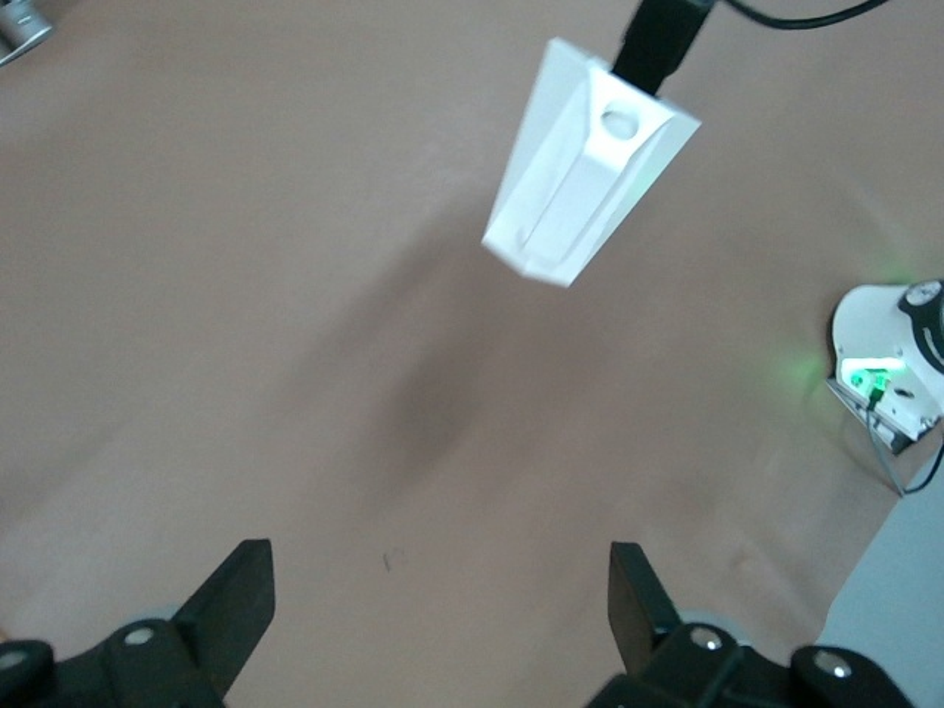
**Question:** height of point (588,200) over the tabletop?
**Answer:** 34.0 cm

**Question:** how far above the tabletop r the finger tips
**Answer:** 48.2 cm

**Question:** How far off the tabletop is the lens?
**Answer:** 64.9 cm

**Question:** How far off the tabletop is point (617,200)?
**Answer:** 34.7 cm

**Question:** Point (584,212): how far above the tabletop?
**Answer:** 33.3 cm

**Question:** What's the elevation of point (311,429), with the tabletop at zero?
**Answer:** 0.0 cm

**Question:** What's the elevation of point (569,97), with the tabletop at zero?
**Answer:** 35.4 cm

